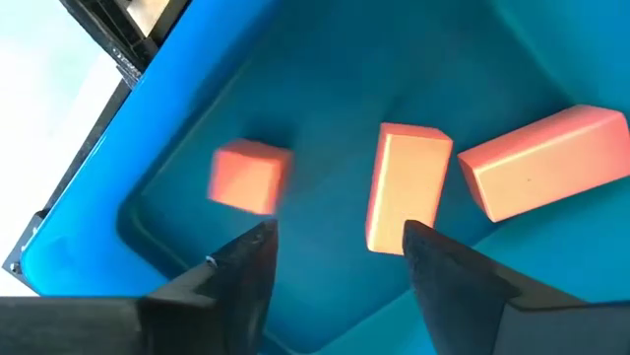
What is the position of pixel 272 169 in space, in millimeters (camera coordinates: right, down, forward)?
(-22, -5, 155)

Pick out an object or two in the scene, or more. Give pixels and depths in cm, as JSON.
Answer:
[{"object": "cube", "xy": [249, 177], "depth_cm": 15.7}, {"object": "longer bar", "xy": [541, 162], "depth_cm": 13.9}]

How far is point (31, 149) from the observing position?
204 millimetres

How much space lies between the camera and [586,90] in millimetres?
144

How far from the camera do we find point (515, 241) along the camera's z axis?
0.568 ft

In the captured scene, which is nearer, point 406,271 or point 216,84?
point 216,84

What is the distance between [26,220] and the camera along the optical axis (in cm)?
22.1

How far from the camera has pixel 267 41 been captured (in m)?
0.163

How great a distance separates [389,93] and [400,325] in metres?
0.137

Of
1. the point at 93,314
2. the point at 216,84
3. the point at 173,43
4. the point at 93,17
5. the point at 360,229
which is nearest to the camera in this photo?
the point at 93,314

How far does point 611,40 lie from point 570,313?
0.116 m

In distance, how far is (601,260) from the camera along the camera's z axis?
0.435 feet

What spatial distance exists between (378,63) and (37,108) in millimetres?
205

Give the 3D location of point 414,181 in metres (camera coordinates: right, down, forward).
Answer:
(0.045, 0.001, 0.147)

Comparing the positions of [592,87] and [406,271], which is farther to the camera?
[406,271]

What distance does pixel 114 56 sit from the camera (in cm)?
14.1

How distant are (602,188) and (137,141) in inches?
8.84

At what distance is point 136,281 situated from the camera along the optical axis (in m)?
0.195
